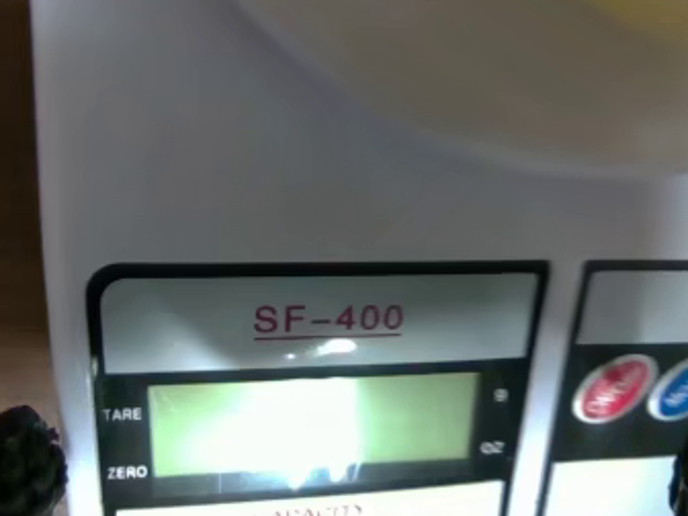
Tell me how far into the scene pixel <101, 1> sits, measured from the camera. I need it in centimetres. 8.2 cm
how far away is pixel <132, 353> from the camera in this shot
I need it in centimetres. 9.6 cm
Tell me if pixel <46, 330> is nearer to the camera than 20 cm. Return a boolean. true
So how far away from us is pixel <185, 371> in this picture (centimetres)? 9.9 cm
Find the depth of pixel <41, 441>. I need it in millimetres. 101 mm
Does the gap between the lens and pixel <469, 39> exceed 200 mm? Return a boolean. false
